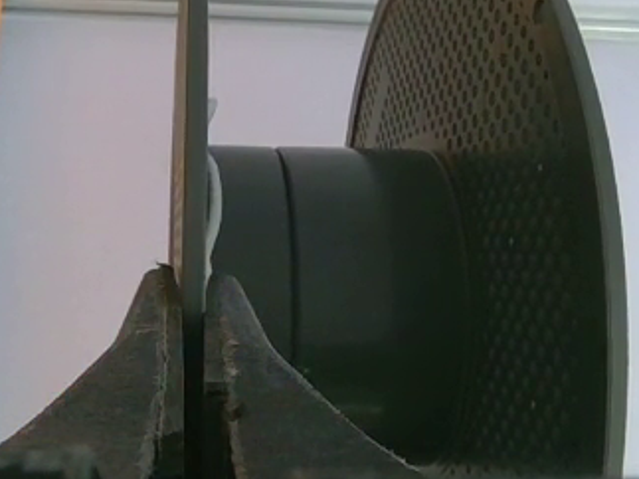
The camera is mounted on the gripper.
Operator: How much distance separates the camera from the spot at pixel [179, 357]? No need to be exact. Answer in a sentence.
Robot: The camera is separated from the spot at pixel [179, 357] by 0.11 metres.
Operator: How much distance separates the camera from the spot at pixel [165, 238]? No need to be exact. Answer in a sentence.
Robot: The camera is separated from the spot at pixel [165, 238] by 0.93 metres.
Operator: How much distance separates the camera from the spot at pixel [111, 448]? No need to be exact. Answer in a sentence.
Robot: The camera is separated from the spot at pixel [111, 448] by 0.08 metres.
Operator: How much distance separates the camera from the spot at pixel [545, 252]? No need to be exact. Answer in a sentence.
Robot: The camera is separated from the spot at pixel [545, 252] by 0.15 metres.
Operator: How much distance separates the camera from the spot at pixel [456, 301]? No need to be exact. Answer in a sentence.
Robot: The camera is separated from the spot at pixel [456, 301] by 0.18 metres.
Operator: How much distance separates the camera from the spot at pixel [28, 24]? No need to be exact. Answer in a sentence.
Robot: The camera is separated from the spot at pixel [28, 24] by 0.98 metres.
